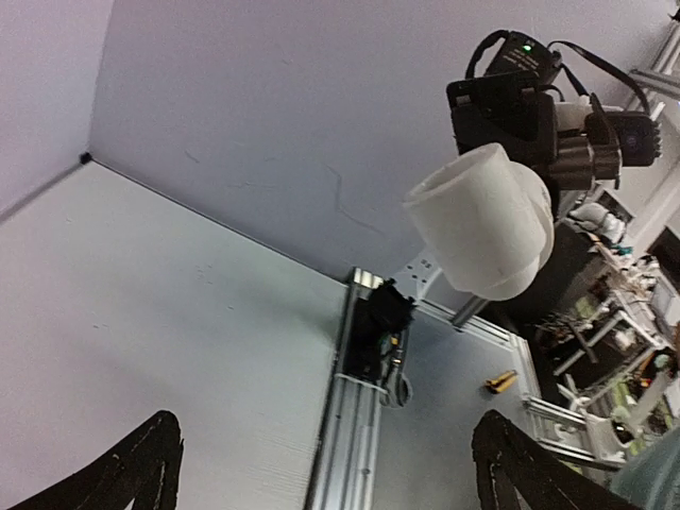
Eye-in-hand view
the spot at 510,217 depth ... 13.9 cm
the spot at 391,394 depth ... 63.3 cm
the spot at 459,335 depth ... 85.7 cm
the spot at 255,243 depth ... 80.5 cm
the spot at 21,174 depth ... 56.0 cm
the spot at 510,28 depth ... 50.0 cm
